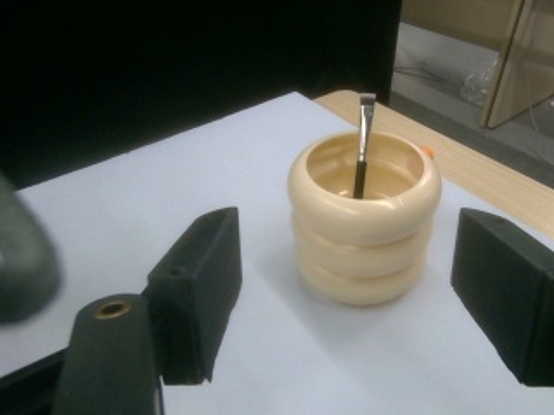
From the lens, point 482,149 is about 160.3 cm away.
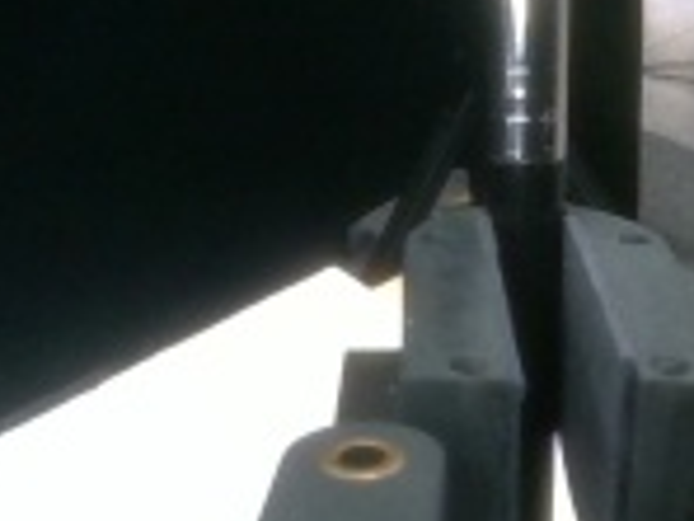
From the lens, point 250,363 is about 43.6 cm away.
